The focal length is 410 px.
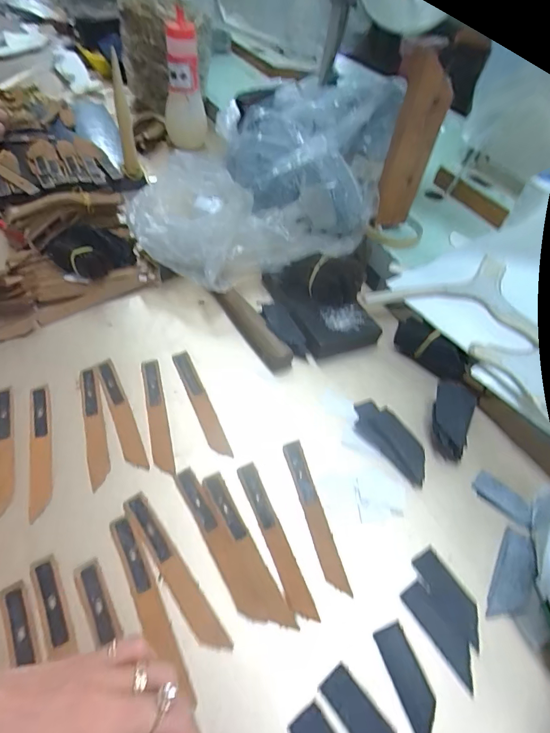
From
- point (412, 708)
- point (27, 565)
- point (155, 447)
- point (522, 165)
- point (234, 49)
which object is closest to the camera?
point (412, 708)

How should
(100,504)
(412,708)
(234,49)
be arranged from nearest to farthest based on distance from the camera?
(412,708), (100,504), (234,49)

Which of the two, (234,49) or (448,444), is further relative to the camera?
(234,49)

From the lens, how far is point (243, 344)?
1.430ft

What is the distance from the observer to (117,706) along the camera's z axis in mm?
193

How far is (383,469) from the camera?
35.8 cm

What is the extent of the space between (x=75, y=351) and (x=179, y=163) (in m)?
0.30

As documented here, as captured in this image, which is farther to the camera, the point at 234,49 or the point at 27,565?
the point at 234,49

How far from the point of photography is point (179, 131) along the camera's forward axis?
2.464 ft

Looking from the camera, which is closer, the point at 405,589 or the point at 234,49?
the point at 405,589

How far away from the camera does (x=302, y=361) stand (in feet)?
1.42

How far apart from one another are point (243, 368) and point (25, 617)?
10.02 inches

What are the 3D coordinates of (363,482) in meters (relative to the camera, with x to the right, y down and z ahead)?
(0.074, 0.098, 0.348)

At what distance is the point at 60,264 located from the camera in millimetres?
484

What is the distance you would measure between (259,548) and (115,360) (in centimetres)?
22.8

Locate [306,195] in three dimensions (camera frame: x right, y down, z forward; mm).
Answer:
(40, -216, 523)

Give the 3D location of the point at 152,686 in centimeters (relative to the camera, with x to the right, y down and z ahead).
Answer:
(-6.2, 16.1, 20.8)

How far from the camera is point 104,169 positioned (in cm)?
60.3

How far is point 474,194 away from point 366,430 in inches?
17.29

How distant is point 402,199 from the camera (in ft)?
1.67

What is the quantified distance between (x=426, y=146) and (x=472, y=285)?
0.17 m

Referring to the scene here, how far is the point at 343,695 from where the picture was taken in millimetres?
258

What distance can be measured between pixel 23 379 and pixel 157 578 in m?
0.23
